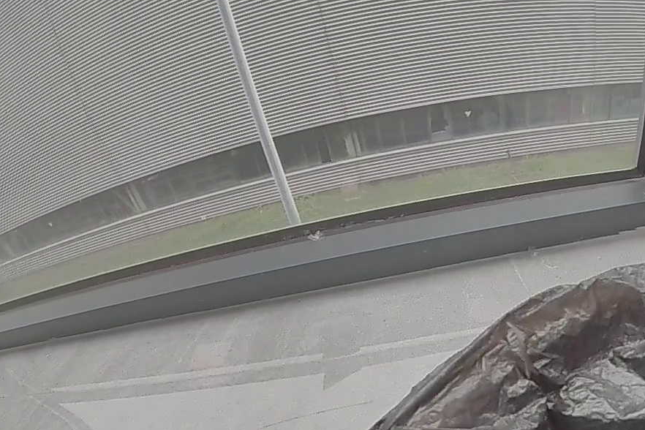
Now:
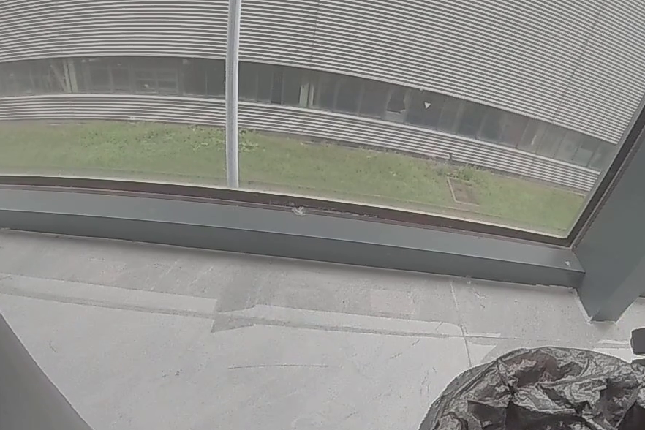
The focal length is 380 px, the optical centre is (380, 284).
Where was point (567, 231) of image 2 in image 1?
[634, 161]
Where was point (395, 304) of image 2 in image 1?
[447, 306]
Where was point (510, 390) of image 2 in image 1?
[534, 374]
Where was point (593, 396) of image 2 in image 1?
out of view
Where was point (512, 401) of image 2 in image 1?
[545, 396]
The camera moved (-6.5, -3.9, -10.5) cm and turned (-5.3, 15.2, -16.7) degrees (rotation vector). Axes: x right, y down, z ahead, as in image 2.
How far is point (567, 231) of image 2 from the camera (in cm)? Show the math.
Same point in image 1: (634, 161)
Lens distortion: too large to triangulate
Depth by eye ≈ 67.7 cm
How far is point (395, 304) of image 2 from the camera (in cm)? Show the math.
Same point in image 1: (447, 306)
Lens distortion: small
With the camera's turn undone = (447, 306) rotated by (5.3, -15.2, 16.7) degrees = (343, 275)
Parallax in x = 343 - 395 = -52 px
Pixels from centre = 343 - 380 = -37 px
Depth = (focal length * move right - pixels from centre * move ahead) / parallax = (380 * (-6.5) - (-37) * (-10.5)) / (-52) = (-2470 - 388.5) / (-52) = -2858.5 / (-52) = 55.0 cm
